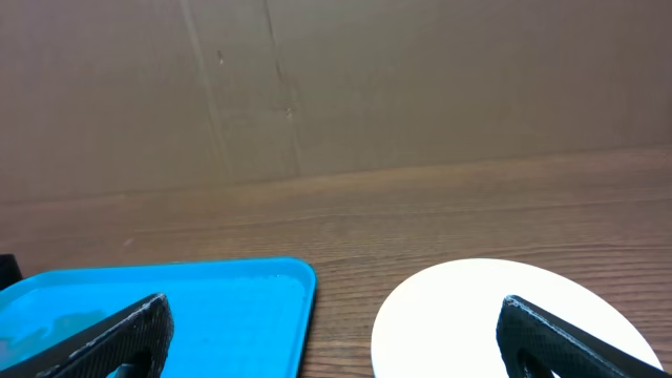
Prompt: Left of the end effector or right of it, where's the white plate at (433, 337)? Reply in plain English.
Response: The side of the gripper that the white plate is on is the right.

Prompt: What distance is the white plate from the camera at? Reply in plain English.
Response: Seen from the camera, the white plate lies at a depth of 28.1 centimeters.

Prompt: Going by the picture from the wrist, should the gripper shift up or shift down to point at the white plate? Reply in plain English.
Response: In the camera picture, the vertical way to aim at the white plate is down.

